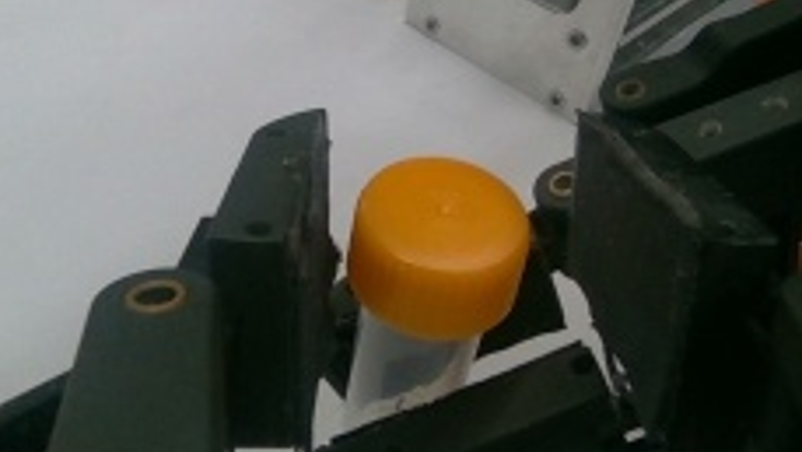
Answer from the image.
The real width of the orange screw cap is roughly 2 centimeters.
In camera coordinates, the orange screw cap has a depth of 9 centimeters.
